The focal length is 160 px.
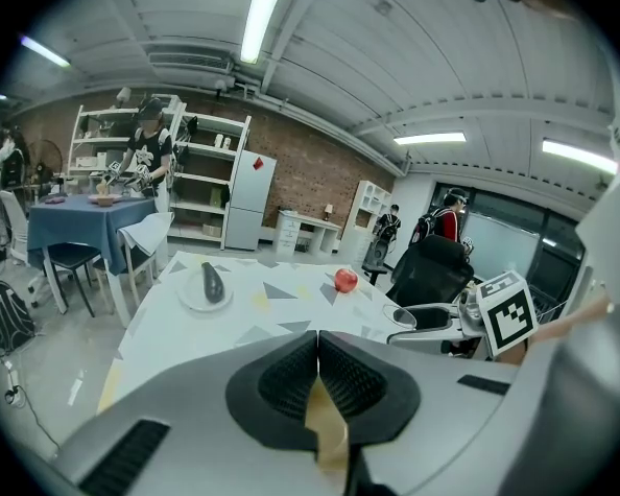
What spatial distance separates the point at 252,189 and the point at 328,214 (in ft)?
5.654

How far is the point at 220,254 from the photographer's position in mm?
2126

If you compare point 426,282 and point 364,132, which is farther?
point 364,132

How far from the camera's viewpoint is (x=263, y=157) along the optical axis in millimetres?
2079

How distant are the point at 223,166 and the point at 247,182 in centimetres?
71.8

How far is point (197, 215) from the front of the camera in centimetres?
234.2

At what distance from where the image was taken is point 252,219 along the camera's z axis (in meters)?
2.334

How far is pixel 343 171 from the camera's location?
3249 millimetres

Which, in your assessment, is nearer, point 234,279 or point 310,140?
point 234,279

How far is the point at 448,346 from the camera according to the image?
0.437 ft

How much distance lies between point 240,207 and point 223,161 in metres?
0.954

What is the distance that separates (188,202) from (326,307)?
2675 millimetres

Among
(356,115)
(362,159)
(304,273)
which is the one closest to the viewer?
(304,273)

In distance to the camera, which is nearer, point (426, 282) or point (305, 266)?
point (305, 266)

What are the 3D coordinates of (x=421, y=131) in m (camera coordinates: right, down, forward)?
(1.885, -2.042, 2.015)

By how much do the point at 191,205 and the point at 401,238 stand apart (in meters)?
4.358

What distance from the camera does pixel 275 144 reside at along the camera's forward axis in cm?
258.0

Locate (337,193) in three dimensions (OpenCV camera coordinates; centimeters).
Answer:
(60.7, -120.9, 337.4)

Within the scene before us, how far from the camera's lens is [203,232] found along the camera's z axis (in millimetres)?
2119

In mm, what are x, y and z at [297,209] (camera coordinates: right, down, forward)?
(-245, -787, 3163)

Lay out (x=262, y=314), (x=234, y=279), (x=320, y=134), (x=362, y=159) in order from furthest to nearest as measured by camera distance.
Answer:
(x=362, y=159), (x=320, y=134), (x=234, y=279), (x=262, y=314)

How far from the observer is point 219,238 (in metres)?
2.198

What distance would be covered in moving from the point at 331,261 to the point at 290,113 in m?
2.829
